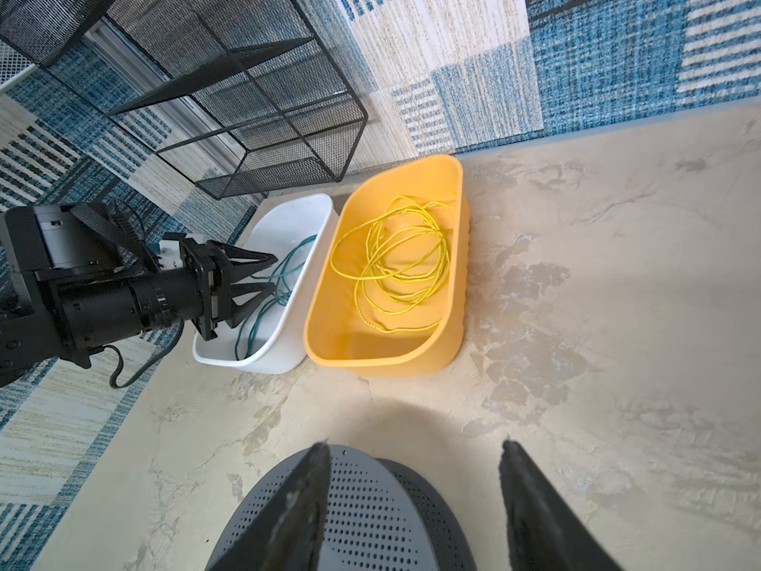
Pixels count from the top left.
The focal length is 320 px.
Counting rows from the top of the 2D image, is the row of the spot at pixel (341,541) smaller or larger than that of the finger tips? The row number is larger for the spot at pixel (341,541).
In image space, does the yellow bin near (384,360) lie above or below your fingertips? In the frame, the yellow bin near (384,360) is above the fingertips.
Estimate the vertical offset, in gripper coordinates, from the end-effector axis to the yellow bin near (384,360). The gripper should go 8.7 cm down.
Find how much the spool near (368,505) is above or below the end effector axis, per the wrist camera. You need 13.2 cm down.
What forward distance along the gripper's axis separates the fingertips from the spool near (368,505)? Around 6.6 cm forward.
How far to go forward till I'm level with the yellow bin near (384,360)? The yellow bin near (384,360) is 14.9 cm ahead.
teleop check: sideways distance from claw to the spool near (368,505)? My estimate is 2.9 cm left.
